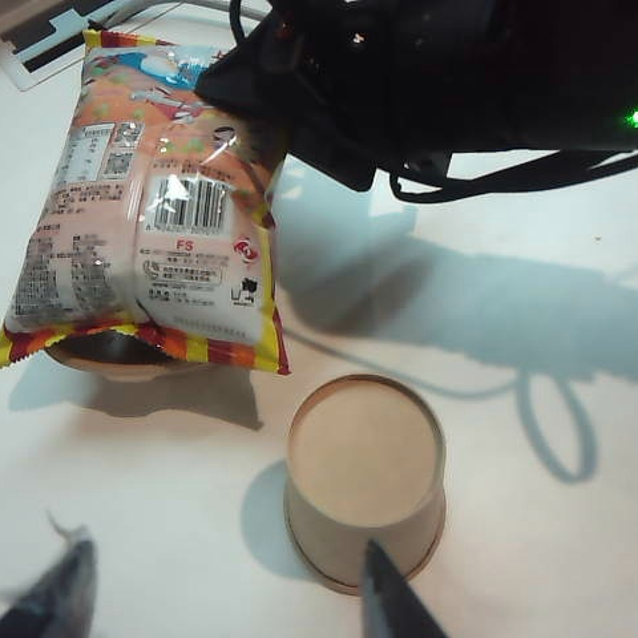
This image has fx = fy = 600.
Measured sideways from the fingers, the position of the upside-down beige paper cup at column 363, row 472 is 1.4 in to the right.
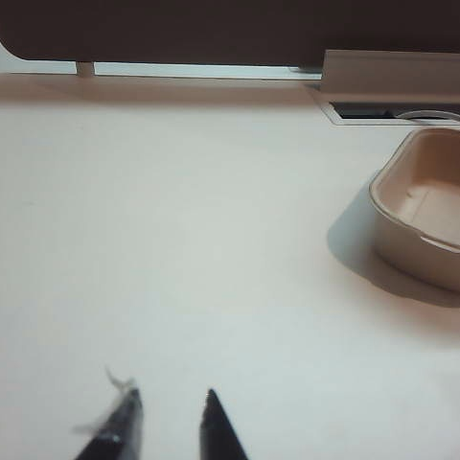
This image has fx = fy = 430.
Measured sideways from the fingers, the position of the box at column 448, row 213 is 8.1 in to the right.
